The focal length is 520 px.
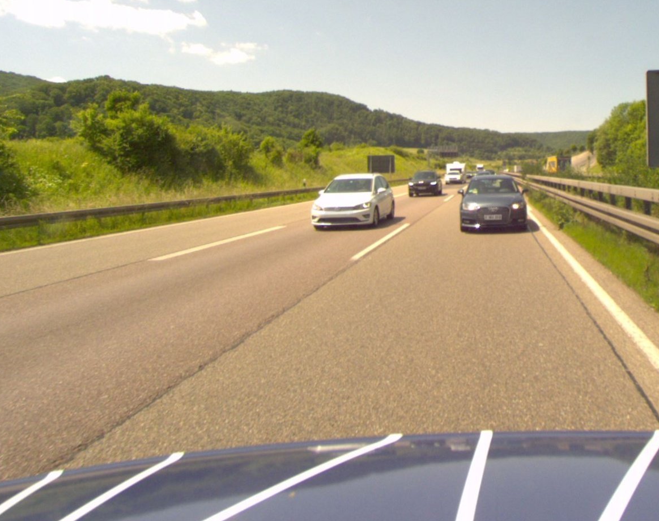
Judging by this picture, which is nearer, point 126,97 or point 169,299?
point 169,299

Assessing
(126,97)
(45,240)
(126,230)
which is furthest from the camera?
(126,97)

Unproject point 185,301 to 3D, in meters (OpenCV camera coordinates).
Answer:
(-1.75, 0.49, 8.13)

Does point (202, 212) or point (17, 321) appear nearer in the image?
point (17, 321)

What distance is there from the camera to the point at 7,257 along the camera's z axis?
48.3 ft

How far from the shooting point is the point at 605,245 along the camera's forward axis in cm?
868

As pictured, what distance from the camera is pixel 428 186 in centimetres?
3132

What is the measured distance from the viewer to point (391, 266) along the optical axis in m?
9.40

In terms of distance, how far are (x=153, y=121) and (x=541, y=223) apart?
2220 cm

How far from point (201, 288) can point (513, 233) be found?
24.4 feet

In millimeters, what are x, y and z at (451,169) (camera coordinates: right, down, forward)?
(15610, -11286, 63579)

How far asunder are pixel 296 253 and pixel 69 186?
56.5 feet

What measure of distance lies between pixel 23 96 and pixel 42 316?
15716 millimetres

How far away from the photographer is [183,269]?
35.7 feet

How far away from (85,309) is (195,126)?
28.3 m

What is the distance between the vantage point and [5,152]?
24181 millimetres

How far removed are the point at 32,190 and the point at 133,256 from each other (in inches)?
421

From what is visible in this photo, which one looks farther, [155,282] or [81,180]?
[81,180]

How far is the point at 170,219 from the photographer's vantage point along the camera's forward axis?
21.1 meters

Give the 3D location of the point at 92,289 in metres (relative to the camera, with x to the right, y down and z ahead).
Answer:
(-3.39, 0.33, 9.68)

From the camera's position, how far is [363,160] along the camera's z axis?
76.5 metres

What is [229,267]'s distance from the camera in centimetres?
1067

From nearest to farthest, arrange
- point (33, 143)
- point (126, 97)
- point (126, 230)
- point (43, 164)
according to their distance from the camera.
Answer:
point (126, 230) < point (43, 164) < point (33, 143) < point (126, 97)
